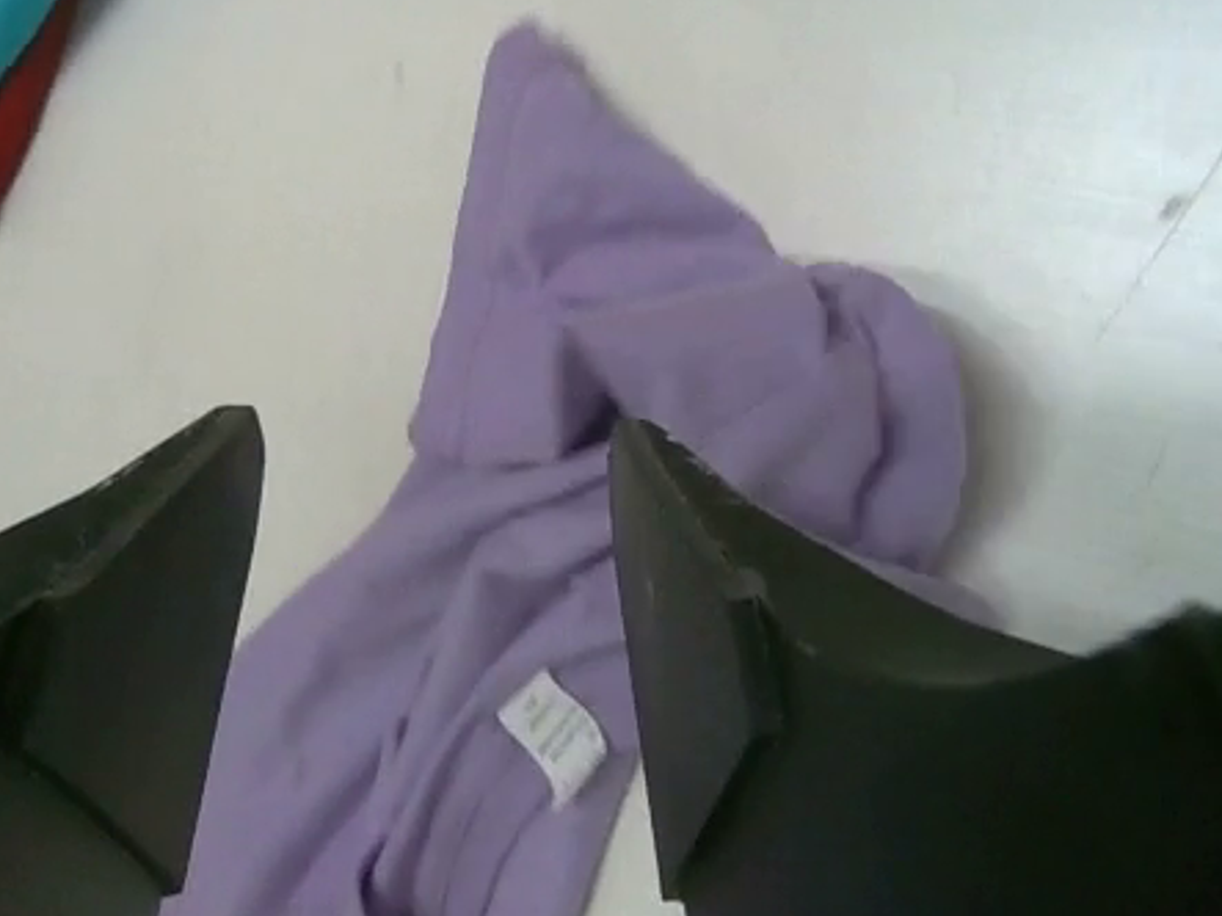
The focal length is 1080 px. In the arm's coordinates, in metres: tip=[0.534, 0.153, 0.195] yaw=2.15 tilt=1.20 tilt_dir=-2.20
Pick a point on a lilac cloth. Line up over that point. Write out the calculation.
Lilac cloth: pixel (379, 831)
Where the gripper would land: (902, 478)
Gap right in the image ≈ -0.201 m
Gap up in the image ≈ -0.126 m
Image right, in the arm's axes = (cos(yaw), sin(yaw)) = (cos(2.15), sin(2.15)) = (-0.547, 0.837)
Image up, in the arm's axes = (-sin(yaw), cos(yaw)) = (-0.837, -0.547)
Move = gap right × image right + gap up × image up = -0.201 × (-0.547, 0.837) + (-0.126) × (-0.837, -0.547) = (0.215, -0.099) m
New position = tip + move = (0.534, 0.153) + (0.215, -0.099) = (0.749, 0.054) m
Length of the move = √(0.215² + (-0.099)²) = 0.237 m
Lined up before moving (within 0.02 m)? 0.237 ≥ 0.02, so no
